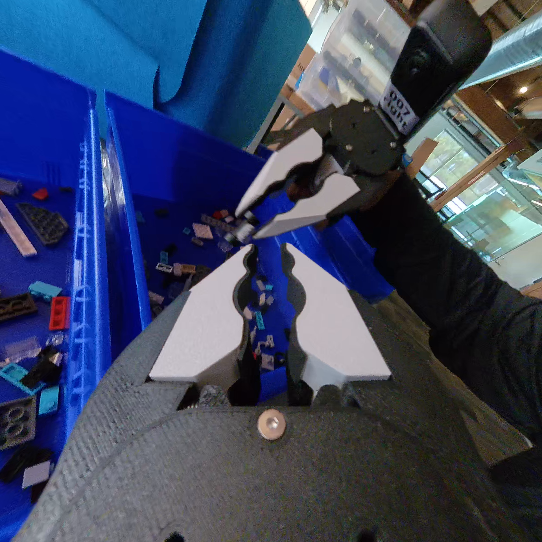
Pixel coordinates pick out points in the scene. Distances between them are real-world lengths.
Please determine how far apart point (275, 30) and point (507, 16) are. Best guess: 6378 mm.
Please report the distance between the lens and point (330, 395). Close to 59 mm.
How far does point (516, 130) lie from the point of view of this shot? Its depth is about 4648 mm.
